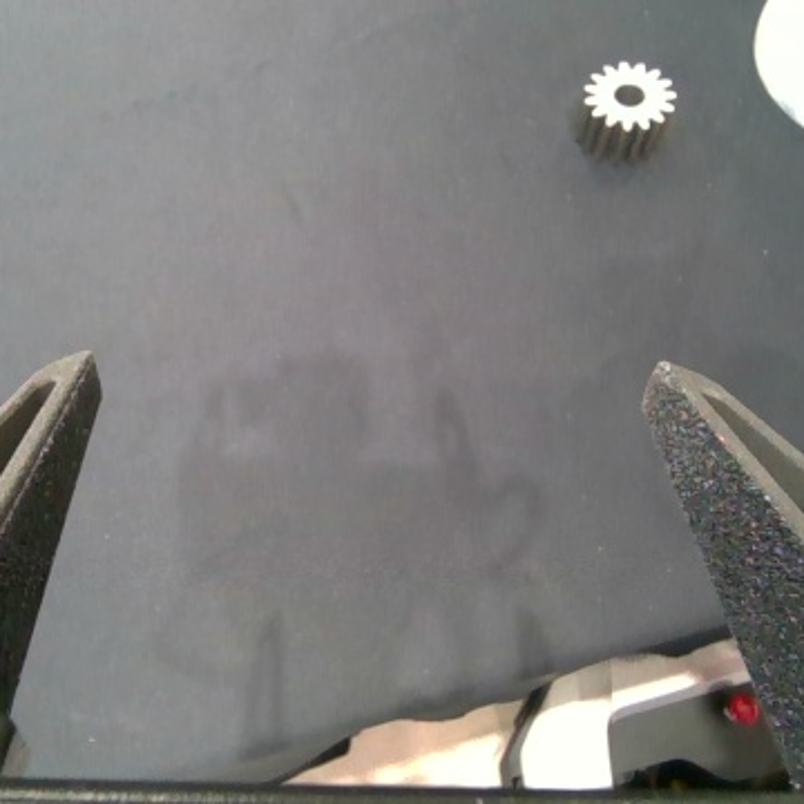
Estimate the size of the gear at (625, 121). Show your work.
Real span ≈ 4.6 cm
Endpoints: (618, 159), (636, 64)
Span in pixels = sqrt((636 - 618)^2 + (159 - 64)^2) = 97 px
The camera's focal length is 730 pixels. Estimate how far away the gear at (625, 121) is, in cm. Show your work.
Depth = focal length * real span / span in pixels = 730 * 4.6 / 97 = 34.6 cm
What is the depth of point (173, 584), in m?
0.312
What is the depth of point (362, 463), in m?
0.323
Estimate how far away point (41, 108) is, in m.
0.419
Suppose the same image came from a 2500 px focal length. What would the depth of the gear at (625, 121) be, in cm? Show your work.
Depth = focal length * real span / span in pixels = 2500 * 4.6 / 97 = 118.6 cm
